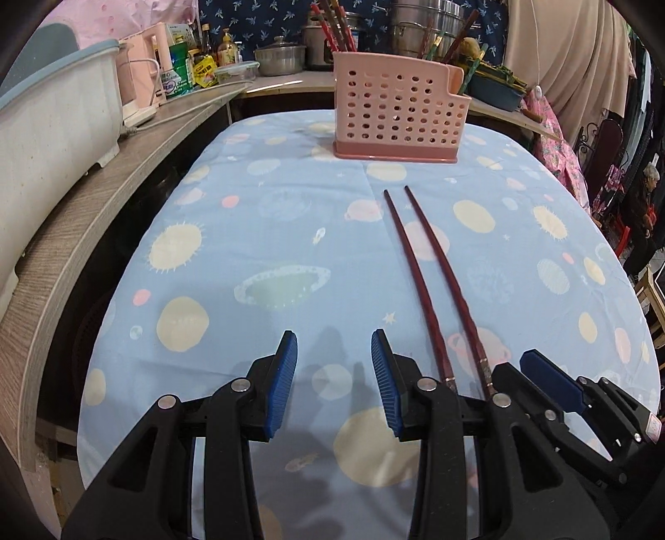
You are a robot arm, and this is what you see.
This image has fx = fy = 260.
Point [425, 131] has a depth from the camera of 29.0 cm.
Point [247, 168] has a depth from the camera of 30.7 cm.
Point [187, 82] has a depth from the camera of 54.5 cm.
Point [468, 332] has a depth from the camera of 16.5 cm.
Point [291, 328] has a depth from the camera of 17.1 cm.
